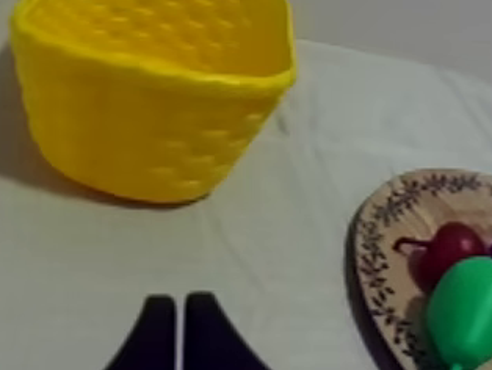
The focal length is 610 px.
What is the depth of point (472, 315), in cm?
32.8
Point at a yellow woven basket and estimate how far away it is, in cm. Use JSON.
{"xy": [151, 32], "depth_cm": 56.7}
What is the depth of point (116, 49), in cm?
57.0
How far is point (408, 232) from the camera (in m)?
0.451
